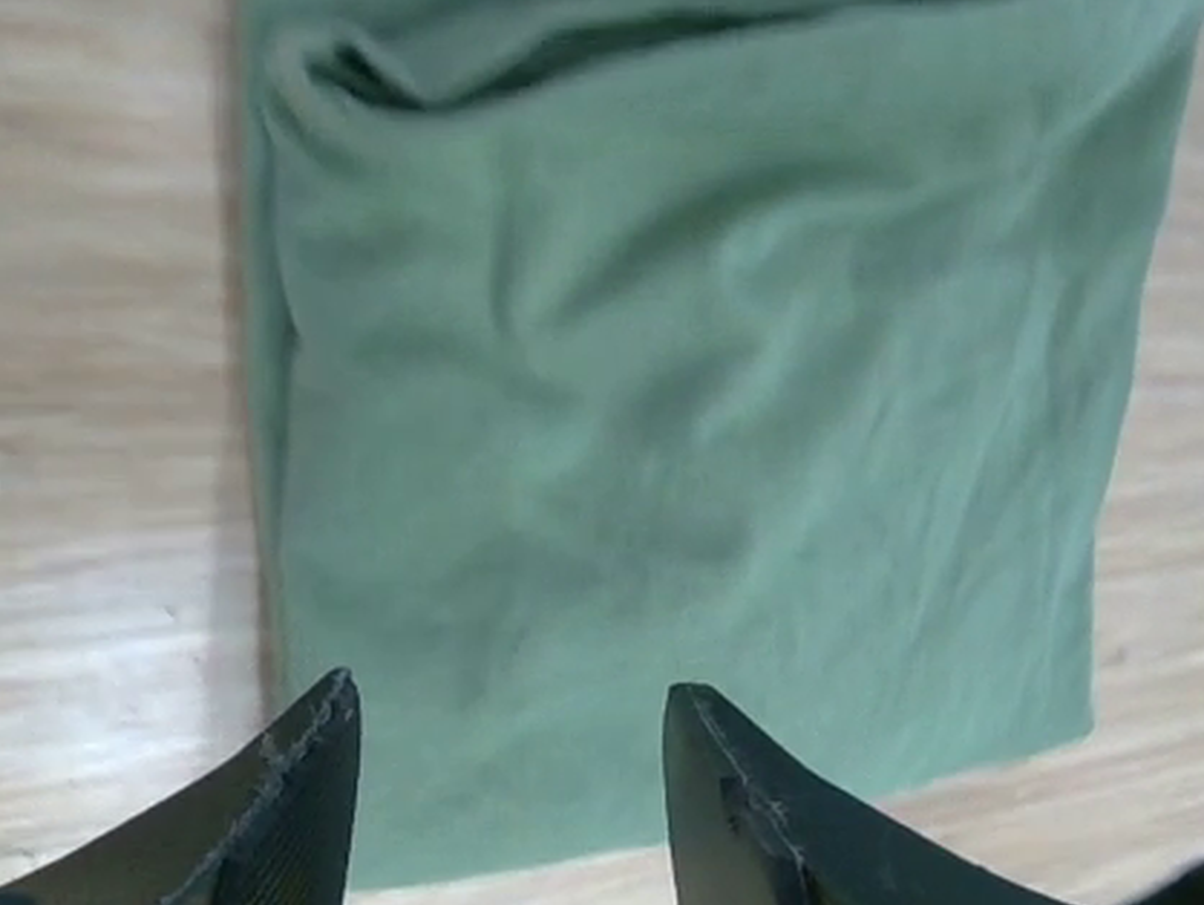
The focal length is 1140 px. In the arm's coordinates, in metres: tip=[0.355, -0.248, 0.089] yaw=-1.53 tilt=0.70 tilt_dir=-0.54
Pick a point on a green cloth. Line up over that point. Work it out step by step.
Green cloth: at (704, 203)
Spot straight below the gripper: (388, 570)
Error right in the image ≈ 0.058 m
Error up in the image ≈ 0.061 m
Image right, in the arm's axes = (cos(yaw), sin(yaw)) = (cos(-1.53), sin(-1.53)) = (0.041, -0.999)
Image up, in the arm's axes = (-sin(yaw), cos(yaw)) = (0.999, 0.041)
Move = error right * image right + error up * image up = 0.058 * (0.041, -0.999) + 0.061 * (0.999, 0.041) = (0.063, -0.055) m
Goal = tip + move = (0.355, -0.248) + (0.063, -0.055) = (0.418, -0.303) m
Distance to move = sqrt(0.063^2 + (-0.055)^2) = 0.084 m
Lined up already (within 0.02 m)? 0.084 >= 0.02, so no
